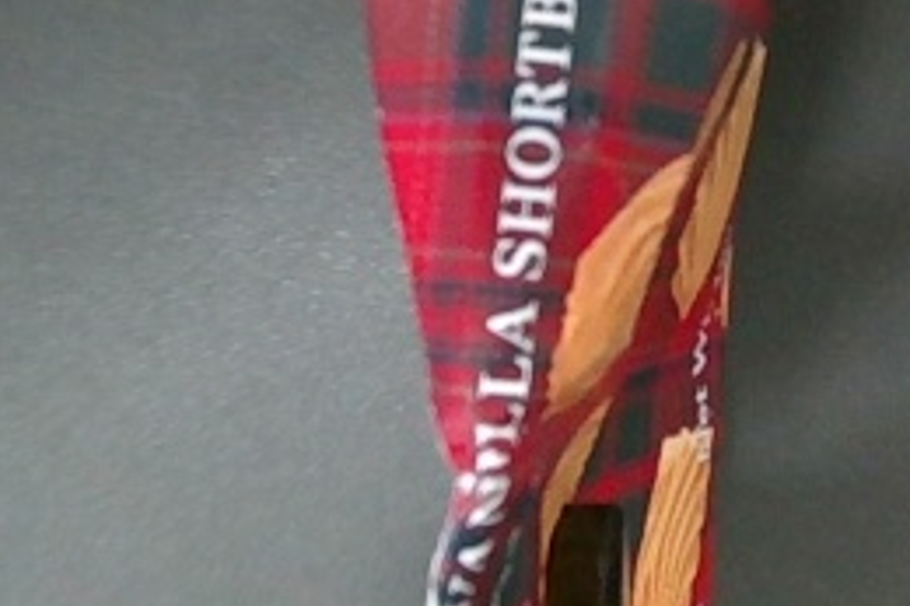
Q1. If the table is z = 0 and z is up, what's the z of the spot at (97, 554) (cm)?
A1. 0.0 cm

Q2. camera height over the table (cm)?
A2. 23.6 cm

